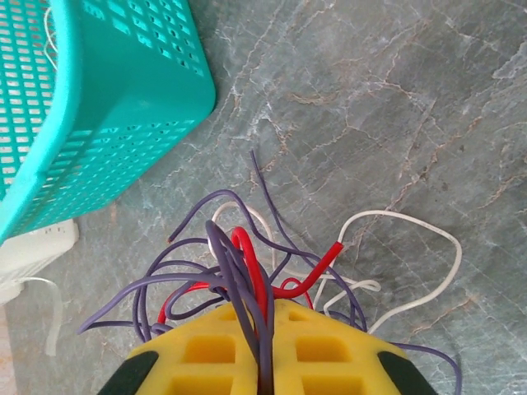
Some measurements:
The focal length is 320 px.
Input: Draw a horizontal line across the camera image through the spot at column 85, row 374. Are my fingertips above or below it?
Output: above
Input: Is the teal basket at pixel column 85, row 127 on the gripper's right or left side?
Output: left
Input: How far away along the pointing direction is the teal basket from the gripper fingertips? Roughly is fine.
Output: 76 millimeters
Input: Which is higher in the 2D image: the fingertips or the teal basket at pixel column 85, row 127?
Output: the teal basket at pixel column 85, row 127
